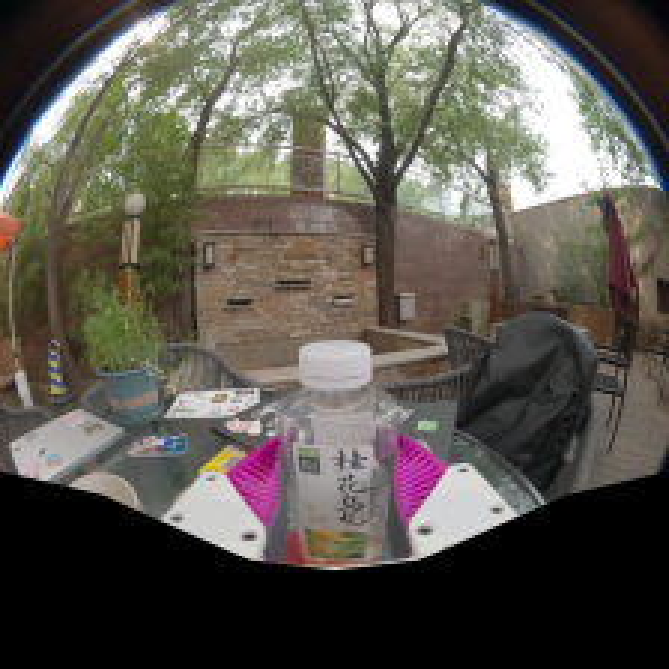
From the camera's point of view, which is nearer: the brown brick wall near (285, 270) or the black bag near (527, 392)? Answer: the black bag
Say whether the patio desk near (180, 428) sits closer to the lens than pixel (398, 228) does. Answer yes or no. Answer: yes
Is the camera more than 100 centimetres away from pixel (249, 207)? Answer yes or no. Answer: yes
